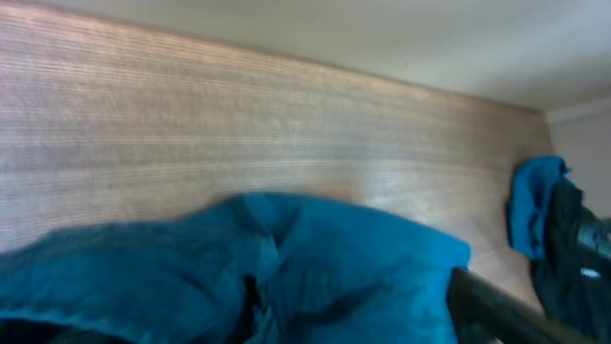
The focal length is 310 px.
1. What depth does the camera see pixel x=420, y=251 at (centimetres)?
Approximately 32.7 centimeters.
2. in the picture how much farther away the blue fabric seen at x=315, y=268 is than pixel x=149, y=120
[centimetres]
Approximately 4.7 centimeters.
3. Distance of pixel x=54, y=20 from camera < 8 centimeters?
No.
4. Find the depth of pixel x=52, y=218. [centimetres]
Approximately 16.2 centimeters.
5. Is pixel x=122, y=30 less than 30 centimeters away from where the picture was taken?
Yes.
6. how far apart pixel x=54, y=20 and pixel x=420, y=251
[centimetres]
Approximately 35.1 centimeters.
